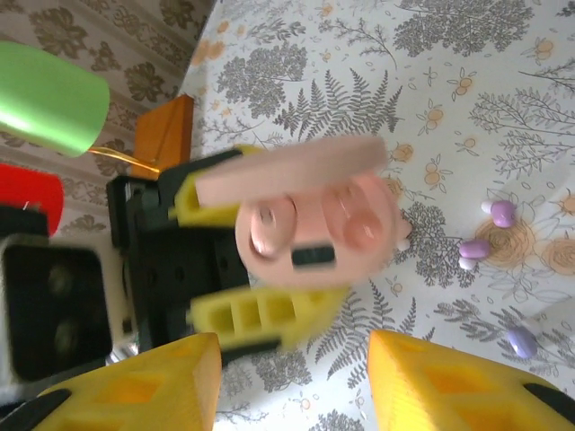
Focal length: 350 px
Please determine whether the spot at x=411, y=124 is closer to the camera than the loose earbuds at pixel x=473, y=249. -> no
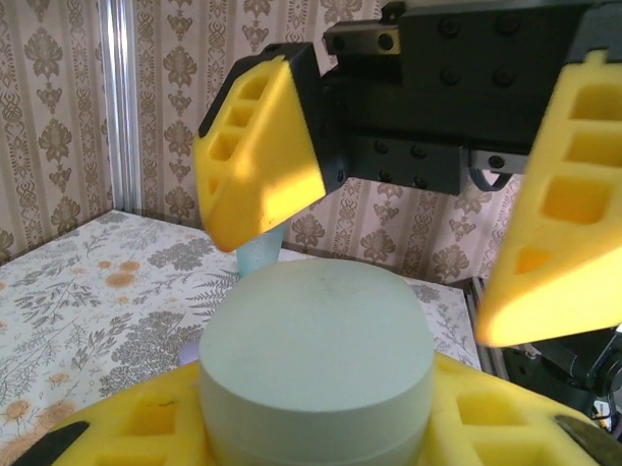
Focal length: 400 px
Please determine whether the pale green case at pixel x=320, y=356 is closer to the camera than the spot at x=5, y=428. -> yes
